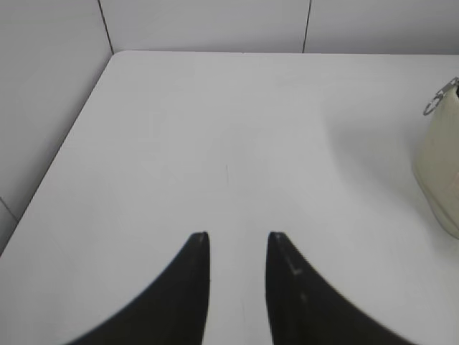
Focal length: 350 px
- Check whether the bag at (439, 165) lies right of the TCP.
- Yes
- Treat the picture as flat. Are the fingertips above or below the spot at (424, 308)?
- Above
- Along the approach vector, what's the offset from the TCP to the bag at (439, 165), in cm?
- 27.4 centimetres
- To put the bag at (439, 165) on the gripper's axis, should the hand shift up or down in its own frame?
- Down
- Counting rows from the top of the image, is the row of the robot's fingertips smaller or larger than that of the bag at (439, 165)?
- Larger
